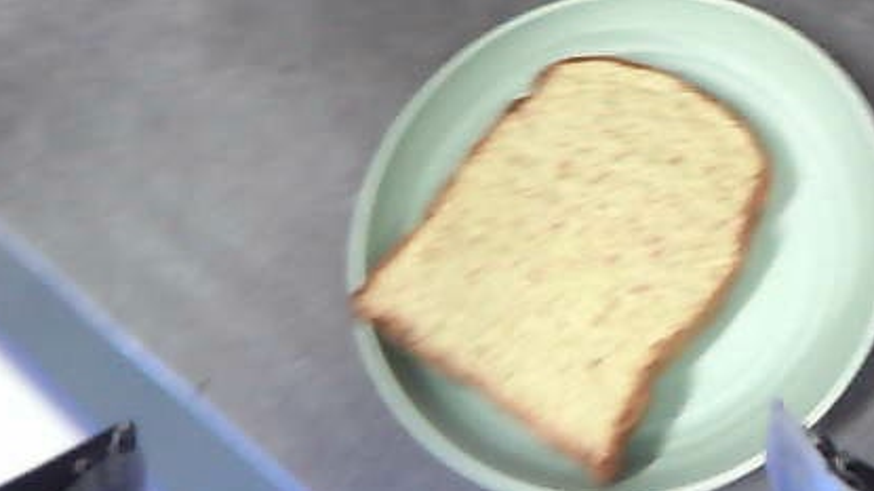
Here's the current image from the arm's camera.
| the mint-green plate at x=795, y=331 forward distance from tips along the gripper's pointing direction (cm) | 17.9 |
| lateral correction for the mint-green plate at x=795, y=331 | right |
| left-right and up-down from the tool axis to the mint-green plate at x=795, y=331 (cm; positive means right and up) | [+11.4, -6.7] |
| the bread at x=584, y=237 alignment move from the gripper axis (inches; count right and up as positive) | [+1.7, -1.6] |
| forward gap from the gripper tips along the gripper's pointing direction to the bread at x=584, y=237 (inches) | 8.1 |
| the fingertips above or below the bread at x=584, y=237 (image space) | below |
